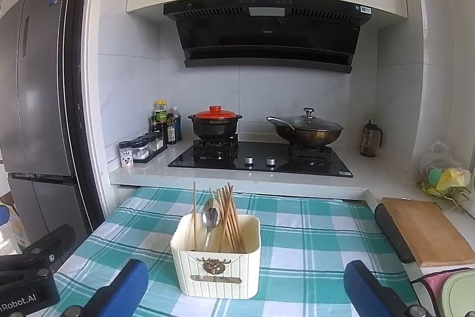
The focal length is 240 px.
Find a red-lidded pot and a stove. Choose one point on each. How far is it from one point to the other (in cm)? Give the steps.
Red-lidded pot: pixel (213, 124), depth ≈ 99.4 cm
Stove: pixel (230, 154), depth ≈ 104.4 cm
Gap across the image ≈ 14.4 cm
Depth gap = 104.4 - 99.4 = 5.0 cm
Total distance = sqrt(gap across the image^2 + depth gap^2) = sqrt(14.4^2 + 5.0^2) = 15.2 cm
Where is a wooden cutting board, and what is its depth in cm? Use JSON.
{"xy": [435, 243], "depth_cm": 44.0}
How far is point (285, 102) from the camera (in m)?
1.236
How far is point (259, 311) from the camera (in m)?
0.411
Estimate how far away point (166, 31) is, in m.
1.119
